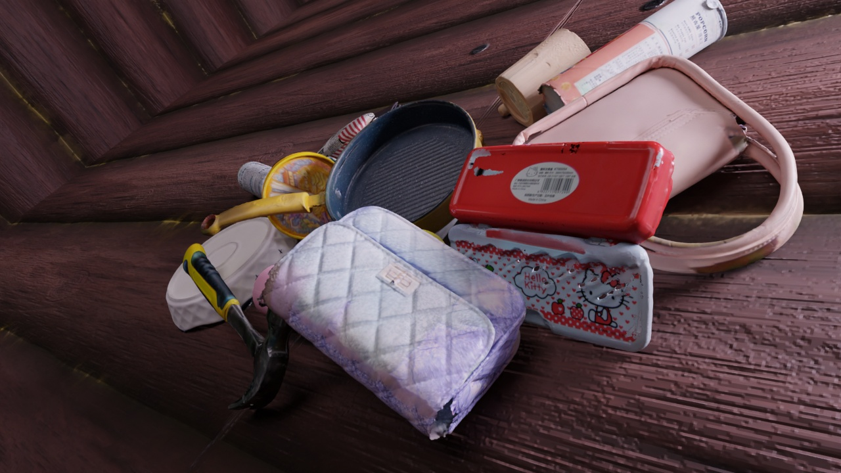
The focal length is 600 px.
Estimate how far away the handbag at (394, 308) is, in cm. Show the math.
Edge pixels: (309, 234), (494, 381)
Actual size ≈ 19.3 cm
Size in pixels = √((494 - 309)² + (381 - 234)²) = 236 px
Distance from the camera = focal length · actual size / size in pixels = 600 · 19.3 / 236 = 49.1 cm
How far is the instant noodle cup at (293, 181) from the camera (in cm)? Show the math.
Edge pixels: (299, 152), (299, 239)
Actual size ≈ 12.3 cm
Size in pixels = 239 - 152 = 87 px
Distance from the camera = focal length · actual size / size in pixels = 600 · 12.3 / 87 = 84.8 cm
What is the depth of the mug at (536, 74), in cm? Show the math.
Edge pixels: (505, 108), (586, 44)
Actual size ≈ 13.8 cm
Size in pixels = √((586 - 505)² + (108 - 44)²) = 103 px
Distance from the camera = focal length · actual size / size in pixels = 600 · 13.8 / 103 = 80.4 cm
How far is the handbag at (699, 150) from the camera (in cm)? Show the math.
Edge pixels: (593, 90), (775, 251)
Actual size ≈ 21.2 cm
Size in pixels = √((775 - 593)² + (251 - 90)²) = 243 px
Distance from the camera = focal length · actual size / size in pixels = 600 · 21.2 / 243 = 52.3 cm
